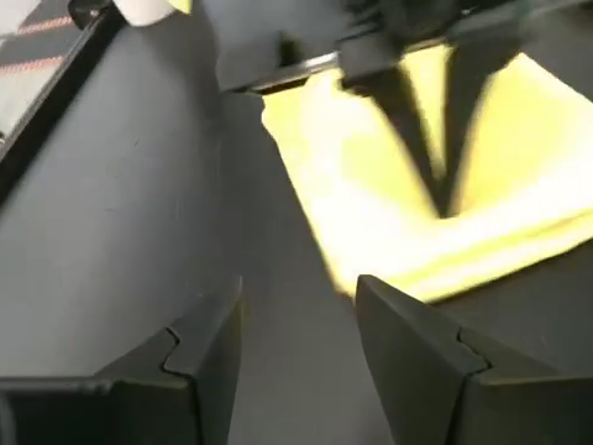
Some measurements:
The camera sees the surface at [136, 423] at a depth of 0.037 meters.
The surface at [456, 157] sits 0.182 meters from the camera.
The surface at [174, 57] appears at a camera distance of 0.410 meters.
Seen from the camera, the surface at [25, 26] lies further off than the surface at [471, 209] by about 2.758 meters.
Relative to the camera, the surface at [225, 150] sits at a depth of 0.306 meters.
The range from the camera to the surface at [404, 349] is 0.079 meters.
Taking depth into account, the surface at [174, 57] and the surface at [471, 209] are 0.338 meters apart.
